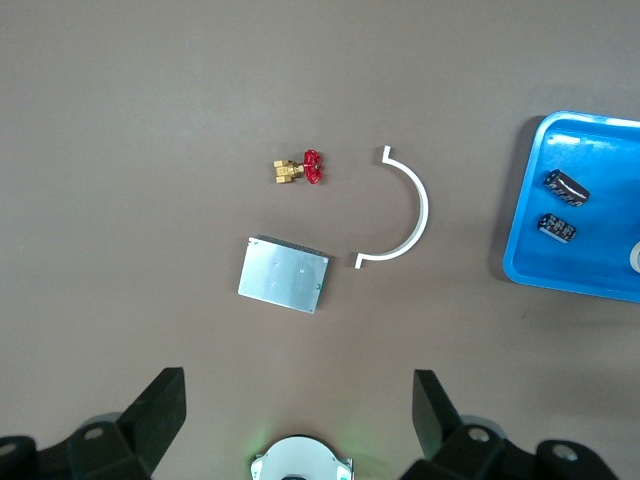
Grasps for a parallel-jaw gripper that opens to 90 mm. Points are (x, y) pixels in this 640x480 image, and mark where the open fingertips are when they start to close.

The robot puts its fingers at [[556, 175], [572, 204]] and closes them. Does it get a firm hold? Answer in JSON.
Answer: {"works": false, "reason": "finger_hits_object"}

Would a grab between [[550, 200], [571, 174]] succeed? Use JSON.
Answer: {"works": true}

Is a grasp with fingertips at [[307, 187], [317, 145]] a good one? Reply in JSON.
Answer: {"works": true}

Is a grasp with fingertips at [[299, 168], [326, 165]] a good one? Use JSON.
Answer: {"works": true}

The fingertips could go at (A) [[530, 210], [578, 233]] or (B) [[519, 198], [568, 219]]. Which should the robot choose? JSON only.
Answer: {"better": "A", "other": "slips"}

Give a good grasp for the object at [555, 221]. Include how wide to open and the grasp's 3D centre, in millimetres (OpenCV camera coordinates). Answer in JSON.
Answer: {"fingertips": [[542, 239], [561, 213]], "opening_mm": 48, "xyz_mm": [362, -28, 609]}

